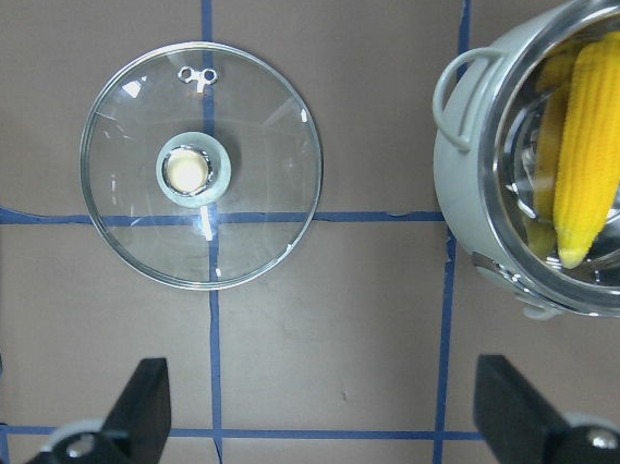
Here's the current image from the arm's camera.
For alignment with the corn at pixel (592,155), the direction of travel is right.
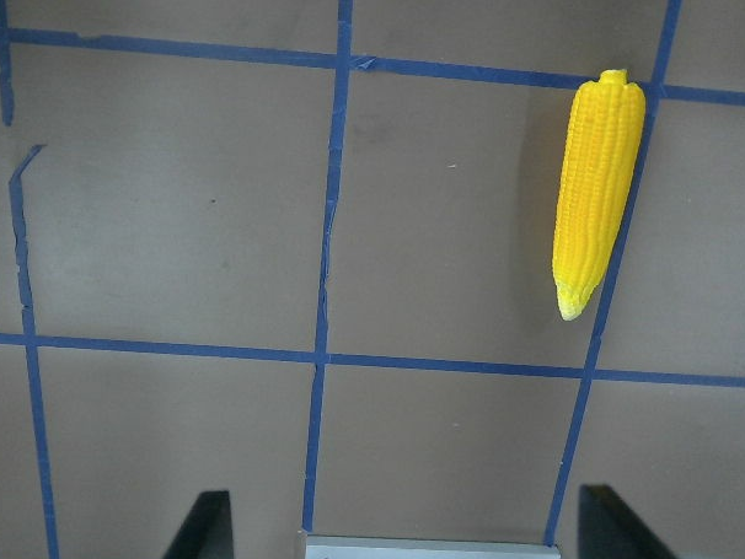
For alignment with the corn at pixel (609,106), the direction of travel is right.
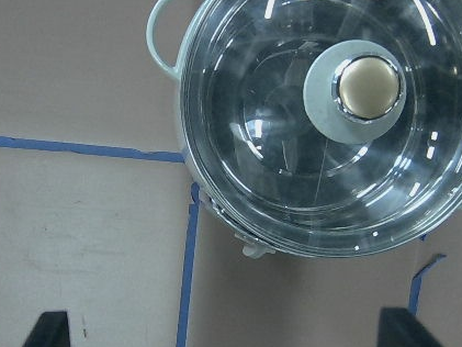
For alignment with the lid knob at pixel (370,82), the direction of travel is right.
